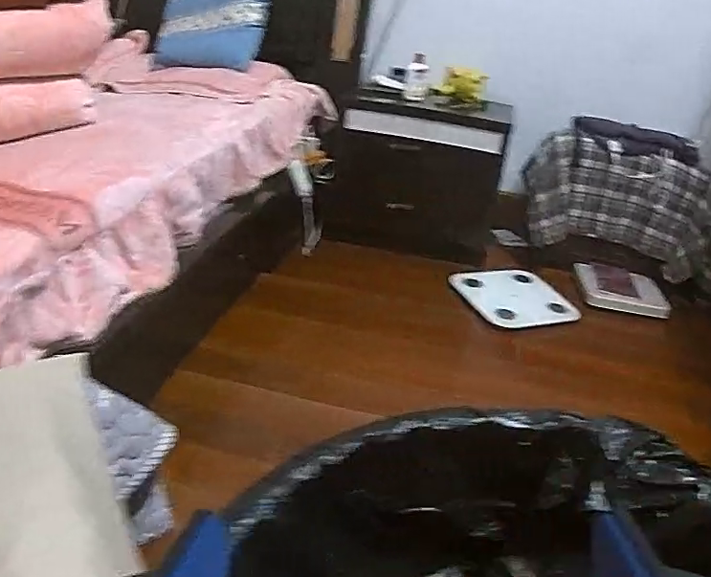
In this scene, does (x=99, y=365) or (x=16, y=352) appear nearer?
(x=16, y=352)

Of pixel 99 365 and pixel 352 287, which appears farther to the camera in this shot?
pixel 352 287

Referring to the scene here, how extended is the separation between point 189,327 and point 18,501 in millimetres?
976

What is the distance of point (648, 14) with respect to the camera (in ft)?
5.46

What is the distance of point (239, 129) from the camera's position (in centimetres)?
138.9

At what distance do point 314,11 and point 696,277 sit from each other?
156.0cm

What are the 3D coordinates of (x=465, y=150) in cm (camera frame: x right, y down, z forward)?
(30.9, -40.2, 165.0)

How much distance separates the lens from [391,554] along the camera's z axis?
0.35m

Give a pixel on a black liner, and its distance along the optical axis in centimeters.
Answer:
(408, 429), 33.0 centimeters

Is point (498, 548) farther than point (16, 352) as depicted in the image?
No

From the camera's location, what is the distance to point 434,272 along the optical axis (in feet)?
5.73

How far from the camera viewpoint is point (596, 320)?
5.138ft

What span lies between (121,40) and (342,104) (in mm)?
958

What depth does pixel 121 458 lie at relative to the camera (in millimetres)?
461

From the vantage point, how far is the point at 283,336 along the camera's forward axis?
1.38 meters

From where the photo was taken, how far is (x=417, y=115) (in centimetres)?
165.6

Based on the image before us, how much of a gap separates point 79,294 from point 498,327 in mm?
1026

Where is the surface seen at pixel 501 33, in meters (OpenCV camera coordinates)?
(0.470, -0.877, 1.827)
